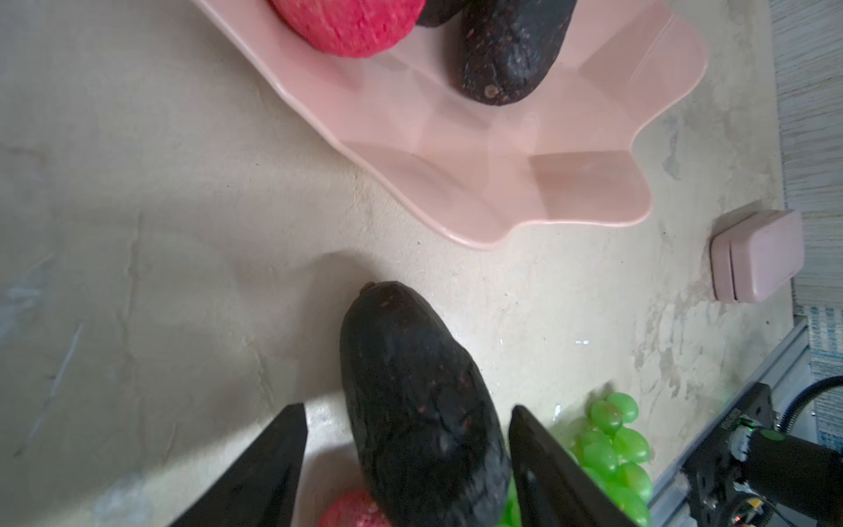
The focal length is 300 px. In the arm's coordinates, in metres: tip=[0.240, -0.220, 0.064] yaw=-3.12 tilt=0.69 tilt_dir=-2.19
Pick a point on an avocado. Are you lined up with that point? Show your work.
Avocado: at (401, 365)
Spot straight below the gripper: (402, 425)
Offset right in the image ≈ 0.002 m
Offset up in the image ≈ 0.016 m
Image right, in the arm's axes = (cos(yaw), sin(yaw)) = (cos(-3.12), sin(-3.12)) = (-1.000, -0.022)
Image up, in the arm's axes = (-sin(yaw), cos(yaw)) = (0.022, -1.000)
Move = offset right * image right + offset up * image up = 0.002 * (-1.000, -0.022) + 0.016 * (0.022, -1.000) = (-0.002, -0.016) m
Target = tip + move = (0.240, -0.220) + (-0.002, -0.016) = (0.238, -0.236) m
Distance to move = sqrt((-0.002)^2 + (-0.016)^2) = 0.016 m
Lined up (within 0.02 m)? 0.016 < 0.02, so yes
